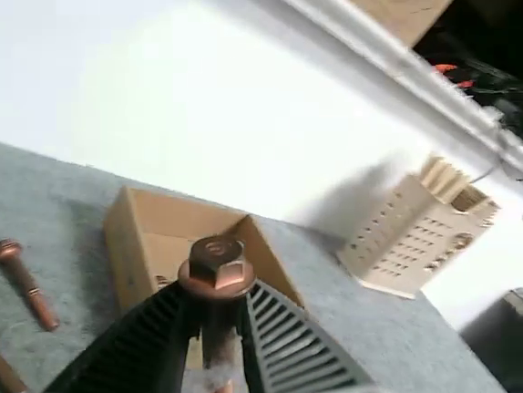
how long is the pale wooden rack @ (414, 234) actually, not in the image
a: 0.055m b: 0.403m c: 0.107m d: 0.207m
d
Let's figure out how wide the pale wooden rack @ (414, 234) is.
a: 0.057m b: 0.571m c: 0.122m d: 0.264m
c
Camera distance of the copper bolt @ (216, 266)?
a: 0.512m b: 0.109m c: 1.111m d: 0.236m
b
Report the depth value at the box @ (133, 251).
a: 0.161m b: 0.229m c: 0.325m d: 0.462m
c
